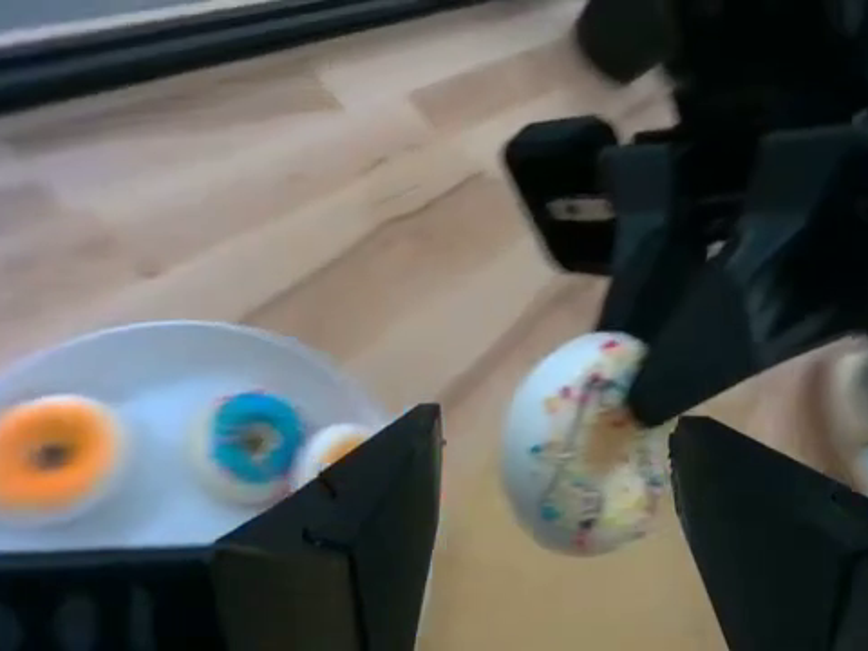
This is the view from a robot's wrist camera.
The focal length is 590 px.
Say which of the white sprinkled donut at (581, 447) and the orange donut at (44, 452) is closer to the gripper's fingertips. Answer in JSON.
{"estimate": "white sprinkled donut"}
